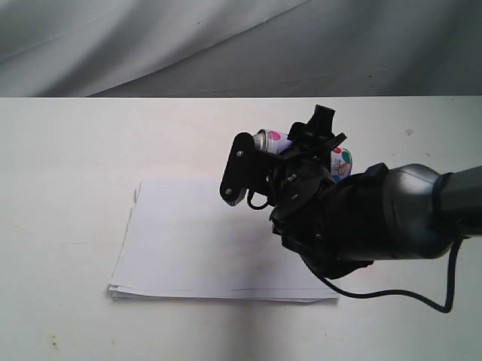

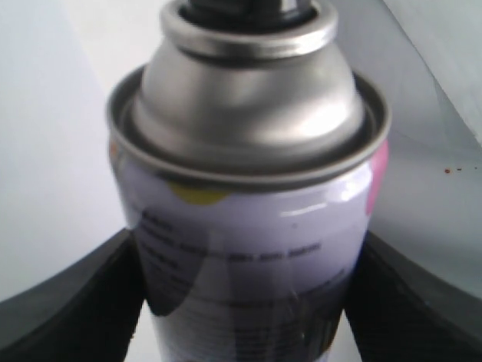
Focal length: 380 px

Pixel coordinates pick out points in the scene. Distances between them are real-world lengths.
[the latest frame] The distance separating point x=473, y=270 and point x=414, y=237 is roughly 12.7cm.
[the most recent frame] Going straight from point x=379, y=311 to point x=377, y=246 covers 1.7cm.
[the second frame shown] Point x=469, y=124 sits 67.5cm from the camera.
